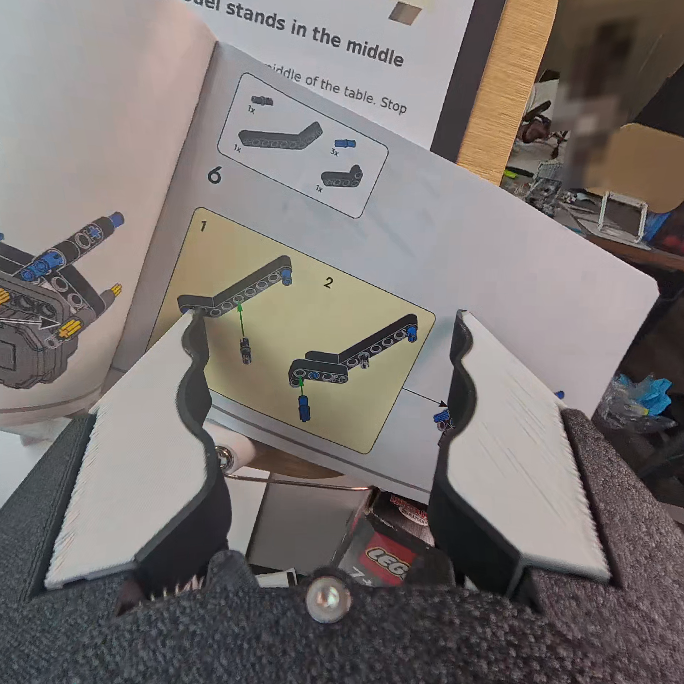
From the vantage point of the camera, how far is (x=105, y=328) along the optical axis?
0.136m

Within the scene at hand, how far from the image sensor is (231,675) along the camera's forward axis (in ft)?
0.144

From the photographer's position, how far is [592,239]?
1.354 m

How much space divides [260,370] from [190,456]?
78 millimetres

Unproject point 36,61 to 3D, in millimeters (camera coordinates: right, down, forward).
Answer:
(-84, -76, 107)

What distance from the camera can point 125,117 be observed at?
12.0cm

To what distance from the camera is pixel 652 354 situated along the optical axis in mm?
2229

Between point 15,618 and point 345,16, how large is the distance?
17.9 centimetres

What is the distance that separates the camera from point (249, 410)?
0.155m

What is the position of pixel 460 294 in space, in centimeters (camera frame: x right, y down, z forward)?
(4.5, -1.7, 15.0)

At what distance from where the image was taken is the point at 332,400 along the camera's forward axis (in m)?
0.156

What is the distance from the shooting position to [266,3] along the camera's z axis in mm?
135

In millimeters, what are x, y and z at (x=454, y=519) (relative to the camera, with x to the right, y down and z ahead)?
(20, 32, 70)

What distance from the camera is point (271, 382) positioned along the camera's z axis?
0.504ft
